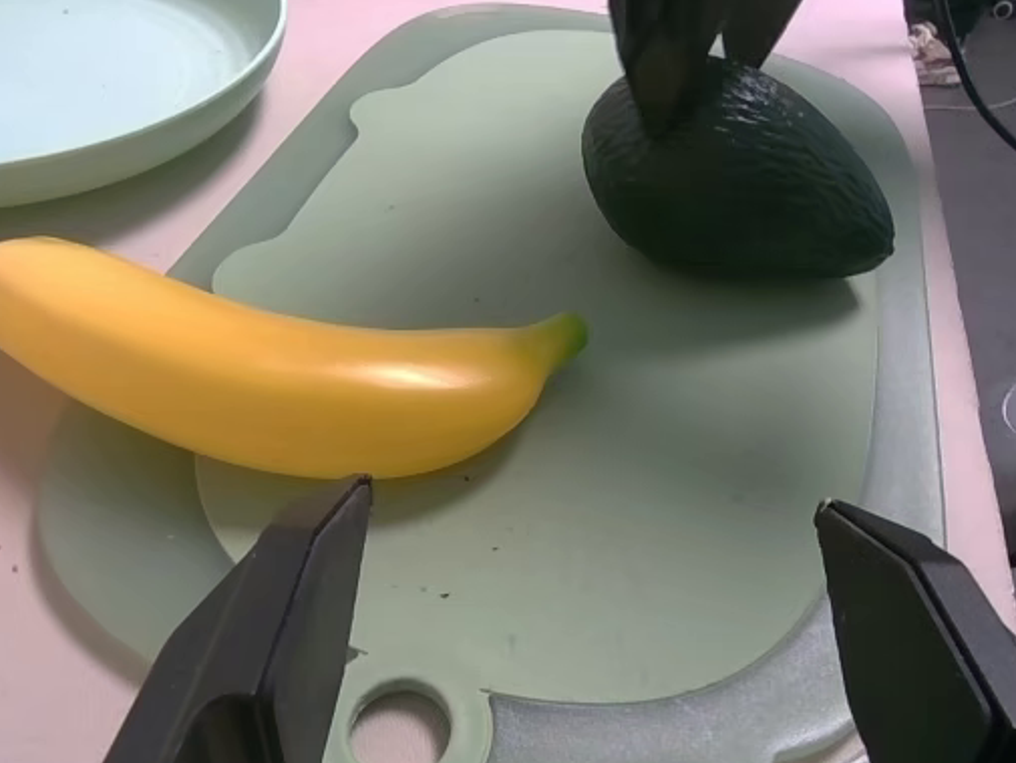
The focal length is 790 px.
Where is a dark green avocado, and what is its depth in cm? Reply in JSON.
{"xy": [755, 188], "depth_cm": 21.3}
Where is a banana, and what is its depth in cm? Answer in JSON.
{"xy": [244, 385], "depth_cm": 16.6}
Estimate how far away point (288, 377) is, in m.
0.167
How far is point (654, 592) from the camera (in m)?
0.173
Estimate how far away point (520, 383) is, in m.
0.184
